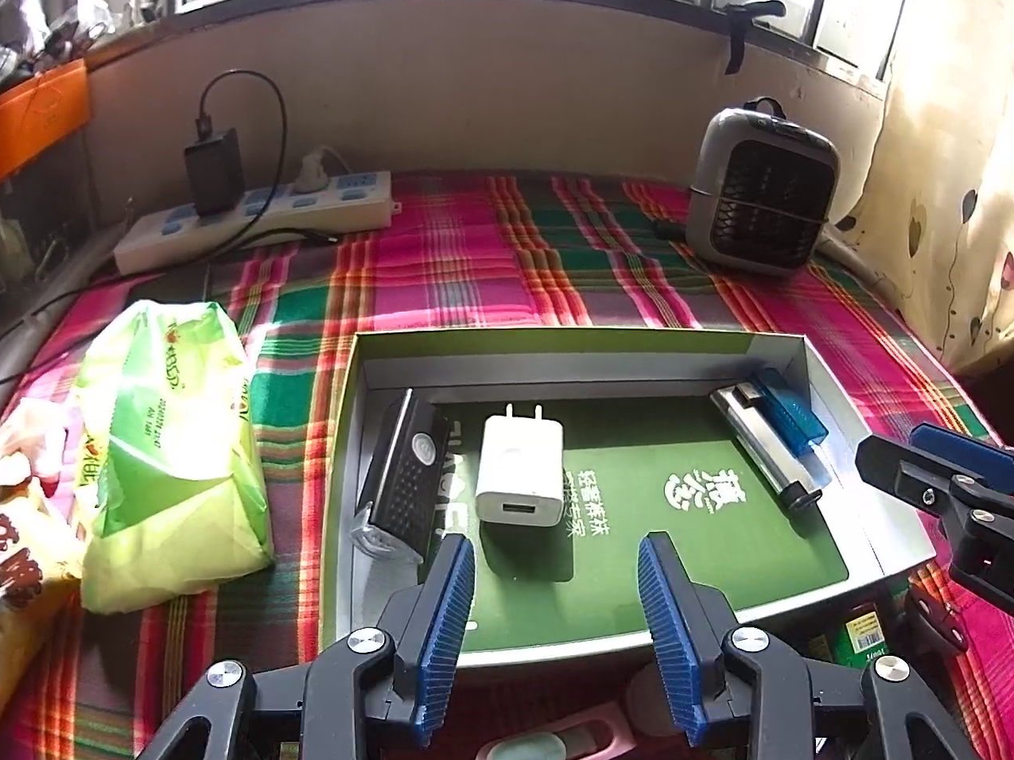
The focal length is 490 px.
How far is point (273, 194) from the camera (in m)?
0.307
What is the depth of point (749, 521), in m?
0.205
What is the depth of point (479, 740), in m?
0.134
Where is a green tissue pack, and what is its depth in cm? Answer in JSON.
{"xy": [172, 494], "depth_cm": 12.2}
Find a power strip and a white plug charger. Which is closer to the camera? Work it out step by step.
Power strip: at (357, 199), depth ≈ 33.4 cm
White plug charger: at (521, 455), depth ≈ 19.0 cm
Depths: 19.0 < 33.4
Answer: white plug charger
